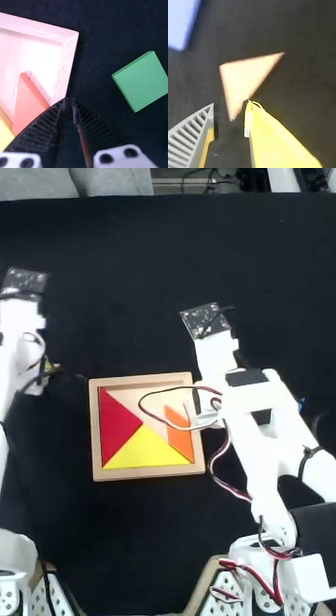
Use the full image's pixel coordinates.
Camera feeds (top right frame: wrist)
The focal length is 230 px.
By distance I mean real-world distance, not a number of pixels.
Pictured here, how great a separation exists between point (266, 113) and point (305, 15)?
62mm

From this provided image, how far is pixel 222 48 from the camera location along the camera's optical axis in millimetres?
140

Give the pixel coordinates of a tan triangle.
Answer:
[248,76]

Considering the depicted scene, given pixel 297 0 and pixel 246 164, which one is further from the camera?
pixel 246 164

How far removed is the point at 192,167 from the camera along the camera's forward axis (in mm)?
87

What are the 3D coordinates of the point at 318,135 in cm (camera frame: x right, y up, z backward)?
(4.2, -3.3, -15.3)

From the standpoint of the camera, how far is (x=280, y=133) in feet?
0.356

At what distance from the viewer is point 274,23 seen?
138 millimetres

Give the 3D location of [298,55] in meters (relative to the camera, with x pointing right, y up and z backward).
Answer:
(0.028, 0.018, -0.142)

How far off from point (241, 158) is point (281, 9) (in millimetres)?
99

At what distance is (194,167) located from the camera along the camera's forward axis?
9.1 cm

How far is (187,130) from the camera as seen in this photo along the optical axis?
10.4 cm

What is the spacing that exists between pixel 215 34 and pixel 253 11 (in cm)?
2.7

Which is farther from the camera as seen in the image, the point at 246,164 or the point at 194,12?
the point at 246,164

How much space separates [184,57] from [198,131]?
5.5 centimetres

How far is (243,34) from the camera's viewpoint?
0.454 ft

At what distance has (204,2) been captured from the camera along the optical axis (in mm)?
134
